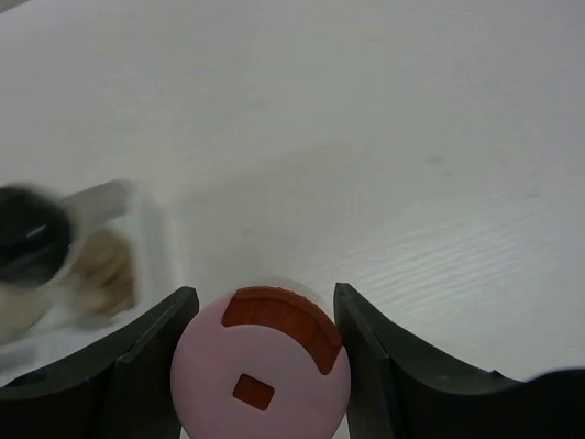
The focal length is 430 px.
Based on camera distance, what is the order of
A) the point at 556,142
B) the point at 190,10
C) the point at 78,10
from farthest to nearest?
the point at 78,10
the point at 190,10
the point at 556,142

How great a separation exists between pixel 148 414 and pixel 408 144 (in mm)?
275

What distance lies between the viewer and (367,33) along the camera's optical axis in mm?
360

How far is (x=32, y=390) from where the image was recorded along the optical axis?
6.1cm

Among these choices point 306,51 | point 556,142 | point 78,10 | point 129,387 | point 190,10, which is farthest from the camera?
point 78,10

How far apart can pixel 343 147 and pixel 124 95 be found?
0.668ft

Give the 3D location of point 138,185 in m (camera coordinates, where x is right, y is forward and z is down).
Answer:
(-0.125, 0.347, -0.027)

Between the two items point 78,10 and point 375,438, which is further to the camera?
point 78,10

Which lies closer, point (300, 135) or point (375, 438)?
point (375, 438)

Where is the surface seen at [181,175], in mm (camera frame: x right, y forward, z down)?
(-88, 342, -35)

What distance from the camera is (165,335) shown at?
4.01 inches

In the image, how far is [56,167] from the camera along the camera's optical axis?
1.208 ft

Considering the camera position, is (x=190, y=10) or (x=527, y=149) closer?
(x=527, y=149)

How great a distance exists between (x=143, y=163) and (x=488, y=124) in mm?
266

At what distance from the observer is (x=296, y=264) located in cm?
30.0

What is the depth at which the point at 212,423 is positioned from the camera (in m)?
0.098

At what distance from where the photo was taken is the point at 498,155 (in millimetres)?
304

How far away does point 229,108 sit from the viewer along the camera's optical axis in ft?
1.172

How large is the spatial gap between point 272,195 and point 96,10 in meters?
0.283

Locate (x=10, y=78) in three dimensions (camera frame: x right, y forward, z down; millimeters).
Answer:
(-277, 418, -138)

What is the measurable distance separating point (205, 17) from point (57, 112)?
160 mm

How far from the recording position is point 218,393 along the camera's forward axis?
0.099m

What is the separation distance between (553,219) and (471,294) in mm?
74
